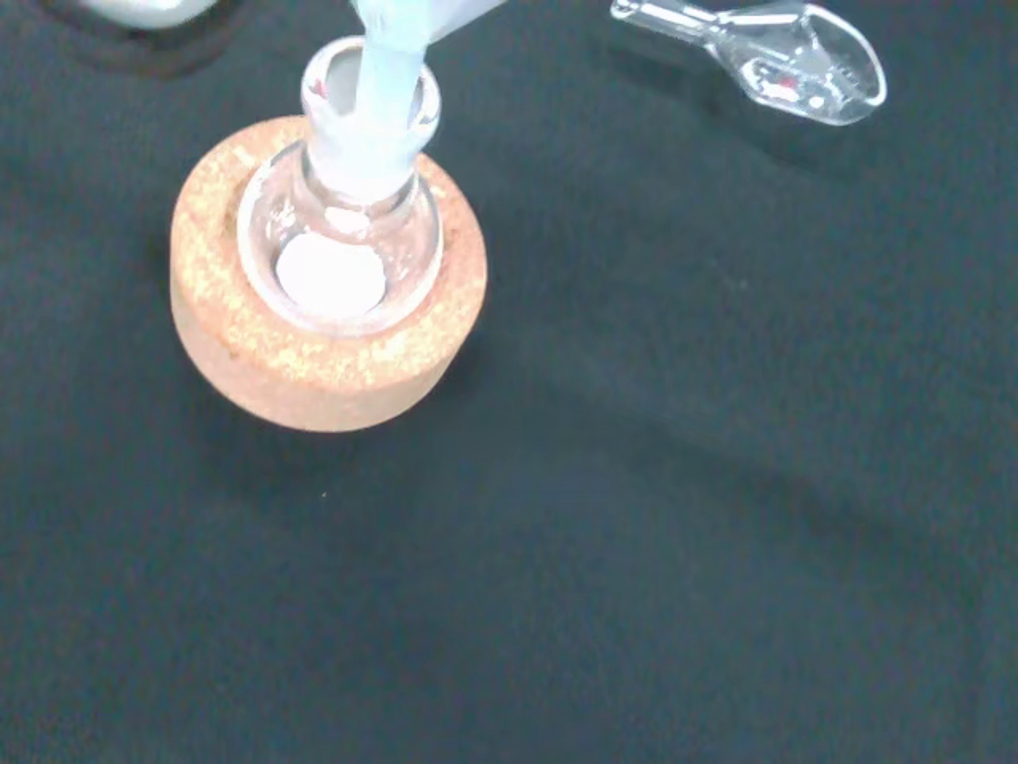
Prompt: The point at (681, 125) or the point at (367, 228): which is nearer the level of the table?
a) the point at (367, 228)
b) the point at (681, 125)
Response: b

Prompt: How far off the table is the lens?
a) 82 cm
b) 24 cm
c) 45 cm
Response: b

